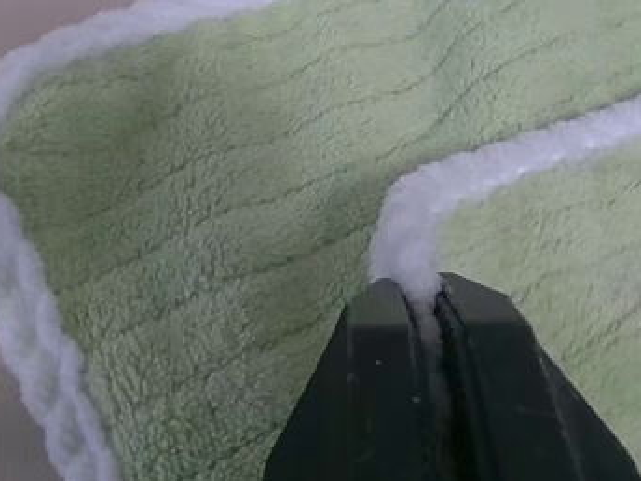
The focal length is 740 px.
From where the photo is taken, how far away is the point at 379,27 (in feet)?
0.43

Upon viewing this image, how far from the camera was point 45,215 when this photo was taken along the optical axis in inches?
4.22

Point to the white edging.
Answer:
(405,252)

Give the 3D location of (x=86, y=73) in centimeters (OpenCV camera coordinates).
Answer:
(-3.7, -2.6, 11.6)

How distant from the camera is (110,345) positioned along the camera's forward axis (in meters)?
0.10

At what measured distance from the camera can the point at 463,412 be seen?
0.223ft

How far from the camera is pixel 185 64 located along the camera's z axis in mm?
122

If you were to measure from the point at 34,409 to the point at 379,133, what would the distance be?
66 millimetres

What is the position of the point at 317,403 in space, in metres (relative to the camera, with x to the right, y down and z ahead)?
(0.000, 0.016, 0.071)

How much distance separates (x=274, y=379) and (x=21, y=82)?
6.1cm

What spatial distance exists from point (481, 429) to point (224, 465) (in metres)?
0.04

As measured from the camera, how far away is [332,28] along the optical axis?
0.13m

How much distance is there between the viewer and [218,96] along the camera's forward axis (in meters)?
0.12

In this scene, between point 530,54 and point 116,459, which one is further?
point 530,54

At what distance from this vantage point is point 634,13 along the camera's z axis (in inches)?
5.69
